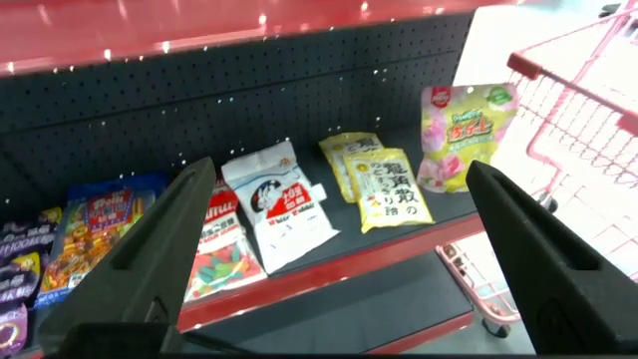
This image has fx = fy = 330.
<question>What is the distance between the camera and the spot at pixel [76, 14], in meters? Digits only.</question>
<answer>0.202</answer>
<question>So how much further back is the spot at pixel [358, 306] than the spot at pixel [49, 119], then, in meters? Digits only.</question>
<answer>0.367</answer>
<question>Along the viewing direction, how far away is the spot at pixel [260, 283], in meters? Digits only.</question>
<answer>0.512</answer>
